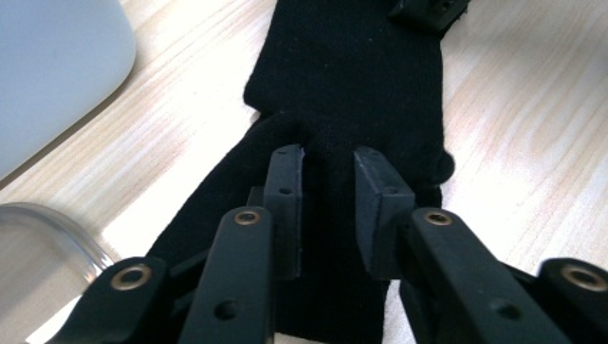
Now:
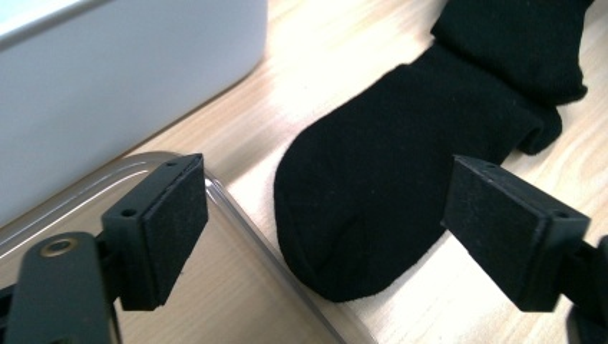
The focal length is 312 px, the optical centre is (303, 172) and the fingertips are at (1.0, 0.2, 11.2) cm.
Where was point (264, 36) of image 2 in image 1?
[135, 42]
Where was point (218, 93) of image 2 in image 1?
[84, 117]
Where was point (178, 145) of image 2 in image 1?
[38, 190]
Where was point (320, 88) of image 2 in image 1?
[213, 91]
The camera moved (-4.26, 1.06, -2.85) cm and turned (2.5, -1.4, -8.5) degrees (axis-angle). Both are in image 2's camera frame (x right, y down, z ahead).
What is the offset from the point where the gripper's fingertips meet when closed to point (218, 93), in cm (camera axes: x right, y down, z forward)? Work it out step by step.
In image 1: (84, 117)
Lens distortion: small
Corrected for the turn = (84, 117) rotated by (-2.5, 1.4, 8.5) degrees = (106, 101)
Shift in x = 106 - 218 = -112 px
Pixels from centre = 106 - 303 = -197 px
Depth = (focal length * move right - pixels from centre * move ahead) / shift = (312 * (-4.26) - (-197) * (-2.85)) / (-112) = (-1329.12 - 561.45) / (-112) = -1890.57 / (-112) = 16.9 cm
Right of the camera = (x - centre x) * depth / focal length = (218 - 303) * 16.9 / 312 = -4.6 cm
Down from the camera = (y - centre y) * depth / focal length = (93 - 172) * 16.9 / 312 = -4.3 cm
From the fingertips = (right, down, depth) - fingertips = (-4.6, -4.3, 16.9) - (1.0, 0.2, 11.2) = (-5.6, -4.5, 5.7) cm
Is that point where the fingertips would close? no
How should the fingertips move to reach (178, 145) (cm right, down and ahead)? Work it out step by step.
In image 1: (38, 190)
Lens distortion: small
Corrected for the turn = (38, 190) rotated by (-2.5, 1.4, 8.5) degrees = (50, 165)
Shift in x = 50 - 178 = -128 px
Pixels from centre = 50 - 303 = -253 px
Depth = (focal length * move right - pixels from centre * move ahead) / shift = (312 * (-4.26) - (-253) * (-2.85)) / (-128) = (-1329.12 - 721.05) / (-128) = -2050.17 / (-128) = 16.0 cm
Right of the camera = (x - centre x) * depth / focal length = (178 - 303) * 16.0 / 312 = -6.4 cm
Down from the camera = (y - centre y) * depth / focal length = (145 - 172) * 16.0 / 312 = -1.4 cm
From the fingertips = (right, down, depth) - fingertips = (-6.4, -1.4, 16.0) - (1.0, 0.2, 11.2) = (-7.4, -1.6, 4.8) cm
Is that point where the fingertips would close? no
